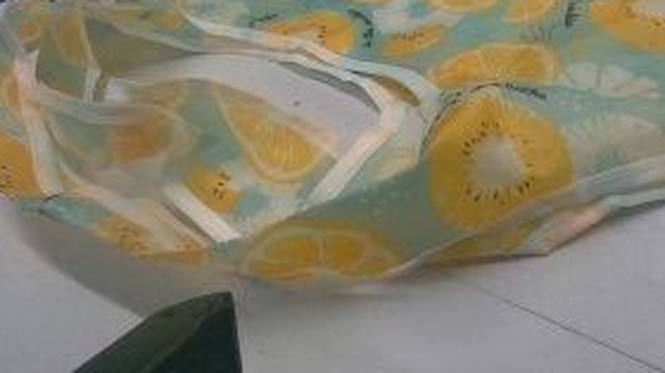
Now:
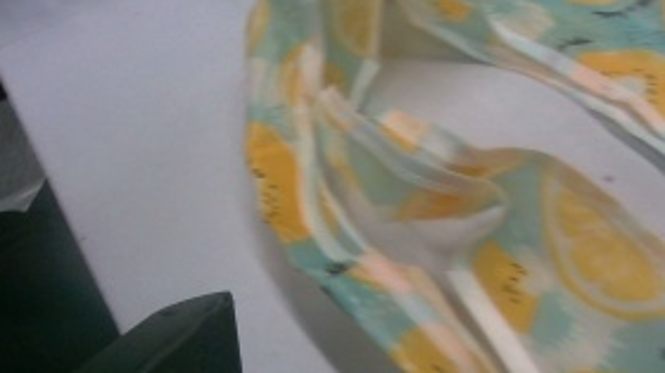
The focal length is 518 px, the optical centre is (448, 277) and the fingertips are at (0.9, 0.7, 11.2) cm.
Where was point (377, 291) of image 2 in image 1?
[84, 201]
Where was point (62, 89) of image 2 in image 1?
out of view
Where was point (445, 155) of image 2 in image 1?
[122, 98]
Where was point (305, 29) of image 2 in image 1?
[10, 48]
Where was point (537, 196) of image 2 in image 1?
[221, 118]
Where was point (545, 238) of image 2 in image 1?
[242, 151]
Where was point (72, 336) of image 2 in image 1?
out of view
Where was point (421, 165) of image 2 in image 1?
[100, 107]
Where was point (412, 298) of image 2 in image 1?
[115, 200]
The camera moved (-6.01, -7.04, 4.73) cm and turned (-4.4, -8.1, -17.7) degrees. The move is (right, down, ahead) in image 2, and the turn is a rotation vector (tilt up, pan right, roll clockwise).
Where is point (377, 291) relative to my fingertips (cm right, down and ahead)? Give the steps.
Match in image 1: (84, 201)
Lens distortion: small
With the camera's turn undone = (84, 201) rotated by (4.4, 8.1, 17.7) degrees = (219, 77)
Parallax in y = 77 − 291 = -214 px
Pixels from centre = 77 − 277 = -200 px
Depth = (focal length × move down − pixels from centre × move ahead) ÷ parallax = (518 × (-7.04) − (-200) × 4.73) ÷ (-214) = (-3646.72 − (-946)) ÷ (-214) = -2700.72 ÷ (-214) = 12.6 cm
Right of the camera = (x − centre x) × depth ÷ focal length = (377 − 448) × 12.6 ÷ 518 = -1.7 cm
Down from the camera = (y − centre y) × depth ÷ focal length = (291 − 277) × 12.6 ÷ 518 = 0.3 cm
From the fingertips = (right, down, depth) − fingertips = (-1.7, 0.3, 12.6) − (0.9, 0.7, 11.2) = (-2.6, -0.4, 1.4) cm
Between the fingers? maybe
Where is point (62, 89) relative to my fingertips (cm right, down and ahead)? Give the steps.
Match in image 1: out of view, so can't triangulate
Estimated depth ≈ 22.5 cm
Right of the camera ≈ -16.9 cm
Down from the camera ≈ -8.3 cm
From the fingertips = (right, down, depth) − fingertips = (-16.9, -8.3, 22.5) − (0.9, 0.7, 11.2) = (-17.8, -9.0, 11.3) cm
Between the fingers? no
